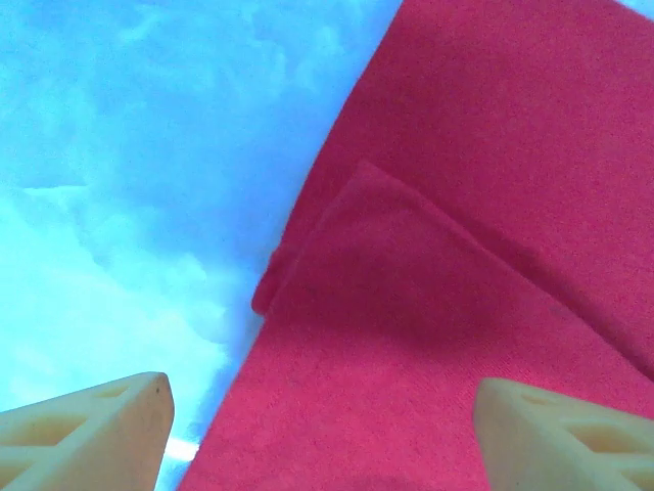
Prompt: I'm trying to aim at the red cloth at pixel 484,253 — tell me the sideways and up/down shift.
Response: 53 mm right; 12 mm up

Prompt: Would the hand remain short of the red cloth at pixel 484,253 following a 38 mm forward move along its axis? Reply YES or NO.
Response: YES

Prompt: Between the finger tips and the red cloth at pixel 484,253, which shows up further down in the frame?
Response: the finger tips

